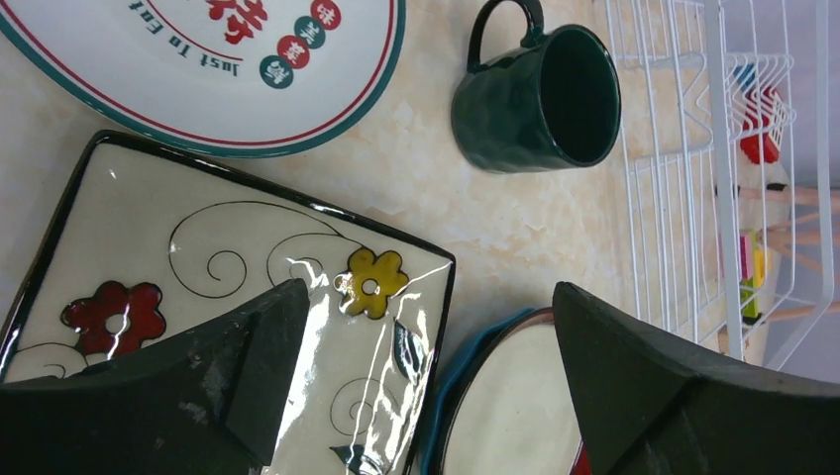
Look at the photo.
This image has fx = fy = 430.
**Question:** Sliding the camera sideways to centre the square floral plate at (179, 235), which way should it move, left or right?
**Answer:** Left.

**Question:** In a left-right mirrored copy of this photo, which side shows the square floral plate at (179, 235), right or left?
**Answer:** Right.

